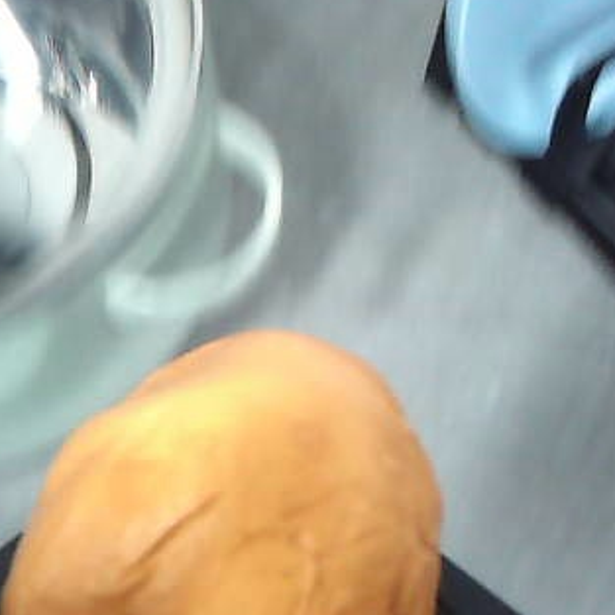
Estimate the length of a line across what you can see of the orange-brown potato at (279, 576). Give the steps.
Real size ≈ 4.2 cm
Opposite edges: (12, 576), (437, 576)
Apparent size = 437 − 12 = 425 px
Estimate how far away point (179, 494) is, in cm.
8.1
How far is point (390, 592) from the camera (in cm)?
8.4
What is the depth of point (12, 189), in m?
0.385
